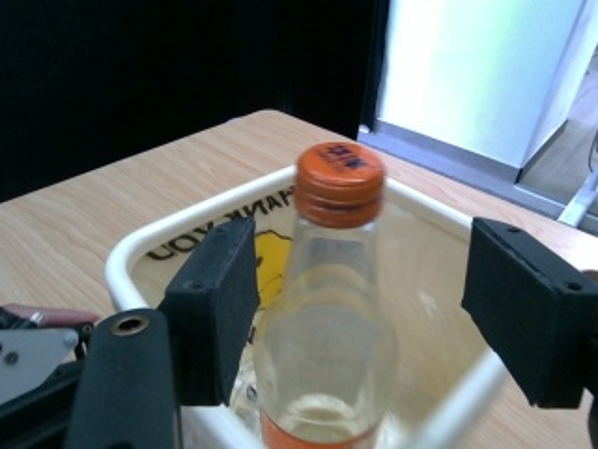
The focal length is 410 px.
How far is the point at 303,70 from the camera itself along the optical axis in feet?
5.176

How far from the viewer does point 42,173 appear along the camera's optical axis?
1.206m

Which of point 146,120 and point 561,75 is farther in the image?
point 561,75

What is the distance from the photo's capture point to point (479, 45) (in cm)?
158.8

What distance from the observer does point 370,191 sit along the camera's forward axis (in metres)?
0.098

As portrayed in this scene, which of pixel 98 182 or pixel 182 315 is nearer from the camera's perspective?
pixel 182 315

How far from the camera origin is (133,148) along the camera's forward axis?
4.586 feet

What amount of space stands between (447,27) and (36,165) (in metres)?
1.567

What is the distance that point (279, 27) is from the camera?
1.558 metres

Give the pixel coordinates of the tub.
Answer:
(213, 219)

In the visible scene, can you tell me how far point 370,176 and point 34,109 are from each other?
1289 millimetres

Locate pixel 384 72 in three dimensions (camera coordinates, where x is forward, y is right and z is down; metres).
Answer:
(1.920, 0.410, -0.730)

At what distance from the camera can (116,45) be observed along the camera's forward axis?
120.9 centimetres

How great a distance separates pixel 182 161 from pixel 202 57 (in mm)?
1030

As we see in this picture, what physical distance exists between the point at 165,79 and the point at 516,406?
4.558 ft

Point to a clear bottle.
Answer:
(329, 345)

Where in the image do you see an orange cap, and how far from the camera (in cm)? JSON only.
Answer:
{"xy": [339, 184], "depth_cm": 9.6}

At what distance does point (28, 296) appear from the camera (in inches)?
14.18

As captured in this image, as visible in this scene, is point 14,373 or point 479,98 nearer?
point 14,373

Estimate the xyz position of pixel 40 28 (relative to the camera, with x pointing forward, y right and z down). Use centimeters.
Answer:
(105.8, -64.8, -49.1)
